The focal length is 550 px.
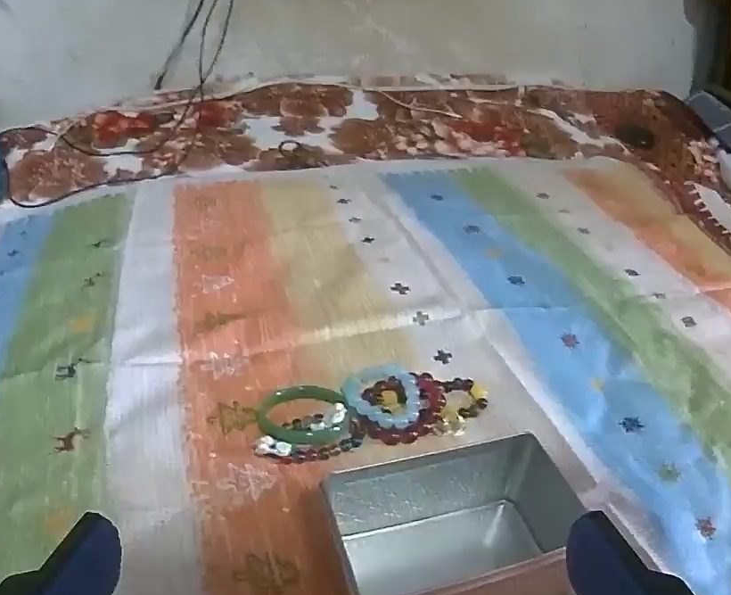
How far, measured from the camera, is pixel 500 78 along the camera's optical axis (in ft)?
3.870

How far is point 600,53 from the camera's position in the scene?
1179mm

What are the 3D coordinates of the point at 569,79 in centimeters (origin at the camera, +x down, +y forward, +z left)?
(-54.3, 120.8, -49.6)

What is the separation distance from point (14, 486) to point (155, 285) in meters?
0.280

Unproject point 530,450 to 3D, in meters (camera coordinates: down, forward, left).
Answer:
(0.096, 0.331, -0.107)

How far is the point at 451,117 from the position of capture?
1.040m

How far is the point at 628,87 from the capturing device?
1.237 meters

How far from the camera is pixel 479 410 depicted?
1.427 ft

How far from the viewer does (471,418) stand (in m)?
0.431

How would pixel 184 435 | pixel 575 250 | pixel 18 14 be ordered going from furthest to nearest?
1. pixel 18 14
2. pixel 575 250
3. pixel 184 435

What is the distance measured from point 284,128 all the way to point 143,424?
70.3cm

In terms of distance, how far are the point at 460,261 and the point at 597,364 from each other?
20.9cm

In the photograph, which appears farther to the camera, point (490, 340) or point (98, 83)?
point (98, 83)

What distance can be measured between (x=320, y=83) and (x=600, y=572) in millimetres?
1101

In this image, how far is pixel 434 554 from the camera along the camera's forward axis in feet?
1.046

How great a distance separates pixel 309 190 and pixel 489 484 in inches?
21.81

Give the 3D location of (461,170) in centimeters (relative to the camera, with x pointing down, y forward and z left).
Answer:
(-21.6, 90.6, -16.2)

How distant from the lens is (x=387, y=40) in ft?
3.554

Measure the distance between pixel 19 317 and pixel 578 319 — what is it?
60.3 centimetres

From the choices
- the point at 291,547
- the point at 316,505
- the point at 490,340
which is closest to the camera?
the point at 291,547

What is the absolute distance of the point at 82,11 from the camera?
0.884 metres

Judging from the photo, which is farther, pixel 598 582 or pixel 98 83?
pixel 98 83
